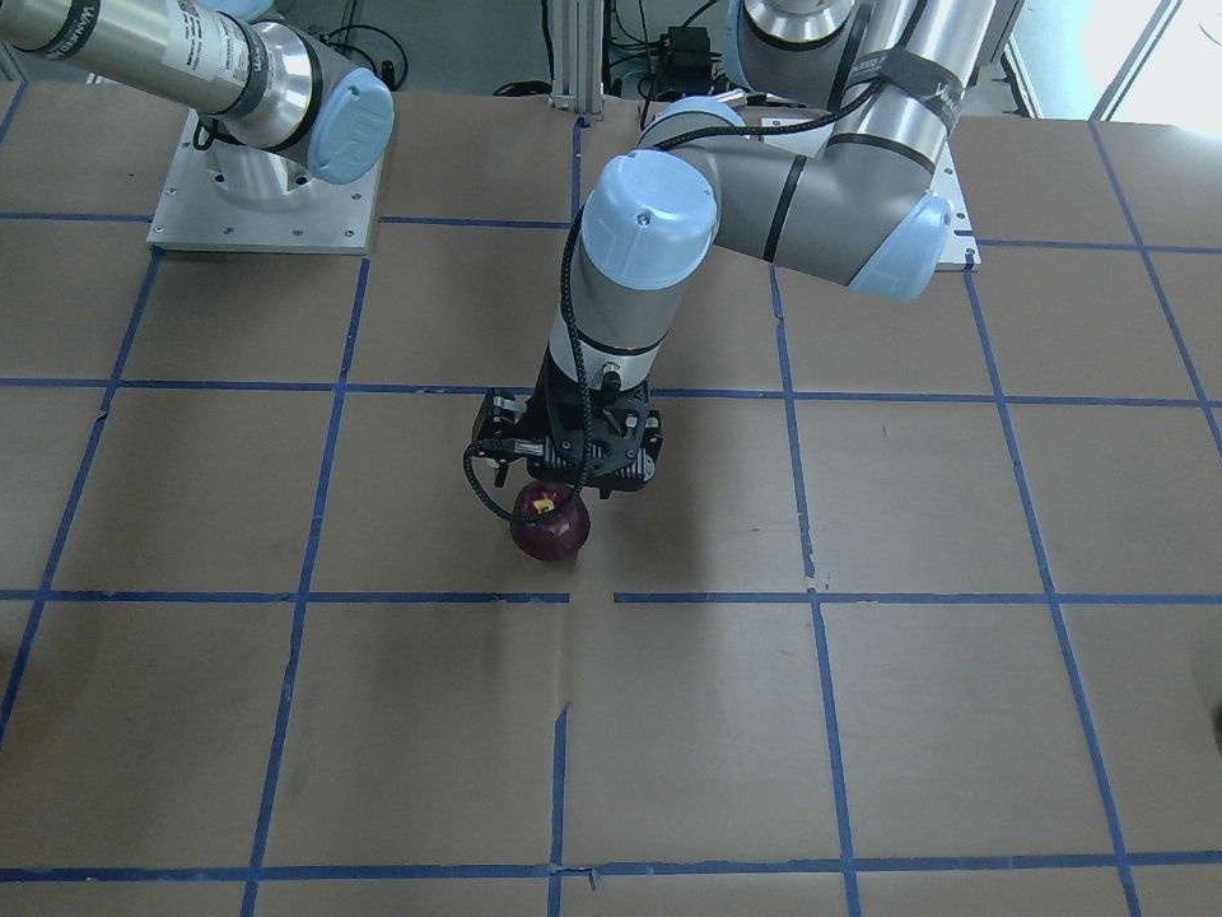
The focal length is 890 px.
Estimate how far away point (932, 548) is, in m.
0.899
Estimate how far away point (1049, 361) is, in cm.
102.6
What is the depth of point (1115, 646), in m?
0.859
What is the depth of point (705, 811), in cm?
76.2
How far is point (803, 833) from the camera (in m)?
0.758
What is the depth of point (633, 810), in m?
0.760
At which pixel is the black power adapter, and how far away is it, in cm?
(681, 57), 223.1 cm
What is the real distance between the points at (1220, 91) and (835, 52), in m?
2.434
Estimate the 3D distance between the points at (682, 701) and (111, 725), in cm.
50.1
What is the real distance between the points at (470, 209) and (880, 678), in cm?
72.3
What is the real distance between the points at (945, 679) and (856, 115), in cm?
51.7
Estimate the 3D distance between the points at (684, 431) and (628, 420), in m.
0.318
